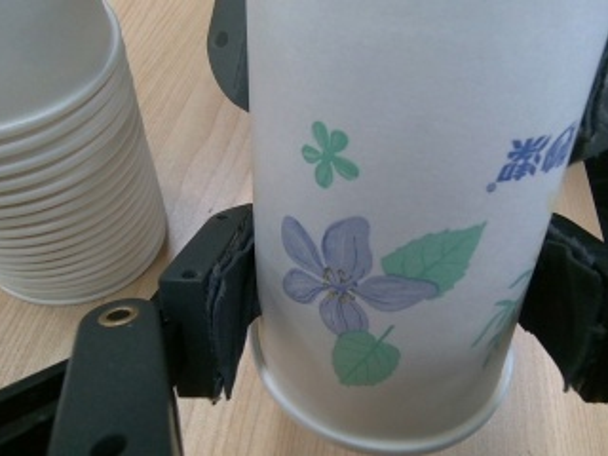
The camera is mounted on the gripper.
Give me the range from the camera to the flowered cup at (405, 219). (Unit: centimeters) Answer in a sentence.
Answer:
The flowered cup at (405, 219) has a depth from the camera of 6.0 centimeters.
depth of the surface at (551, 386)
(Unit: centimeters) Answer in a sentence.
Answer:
The surface at (551, 386) appears at a camera distance of 17.8 centimeters.
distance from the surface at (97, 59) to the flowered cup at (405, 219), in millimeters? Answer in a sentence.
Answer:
A straight line from the surface at (97, 59) to the flowered cup at (405, 219) would be 94 millimeters long.
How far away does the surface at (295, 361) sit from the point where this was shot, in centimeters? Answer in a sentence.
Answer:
In camera coordinates, the surface at (295, 361) has a depth of 8.6 centimeters.
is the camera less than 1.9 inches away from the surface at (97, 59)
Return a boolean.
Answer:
False
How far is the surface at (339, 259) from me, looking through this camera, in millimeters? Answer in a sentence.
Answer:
The surface at (339, 259) lies at roughly 67 millimeters from the camera.
